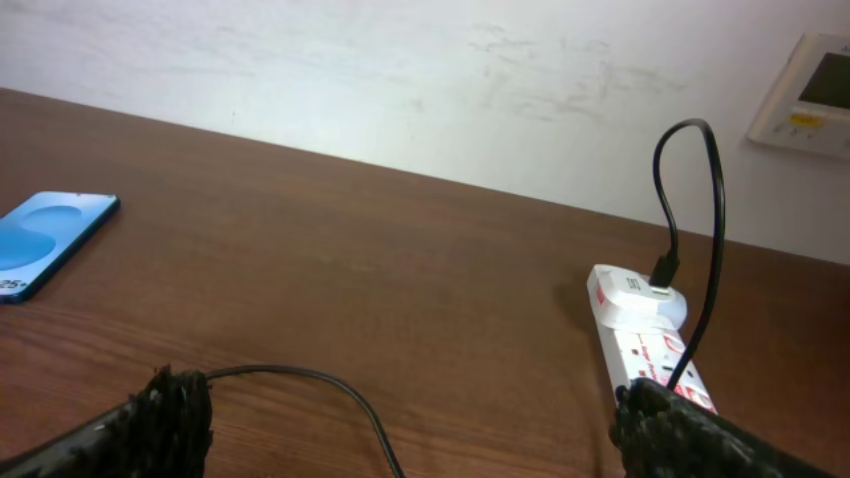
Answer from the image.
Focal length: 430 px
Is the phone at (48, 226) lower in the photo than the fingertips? No.
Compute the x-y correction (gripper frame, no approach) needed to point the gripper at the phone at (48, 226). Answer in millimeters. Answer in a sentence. Aligning the claw with the phone at (48, 226) in the tool frame takes 332 millimeters to the left and 77 millimeters down.
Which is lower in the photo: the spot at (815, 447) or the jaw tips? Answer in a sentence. The spot at (815, 447) is lower in the photo.
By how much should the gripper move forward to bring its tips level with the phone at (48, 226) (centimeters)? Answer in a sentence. The remaining forward travel before the fingers are even with the phone at (48, 226) is 27.4 centimeters.
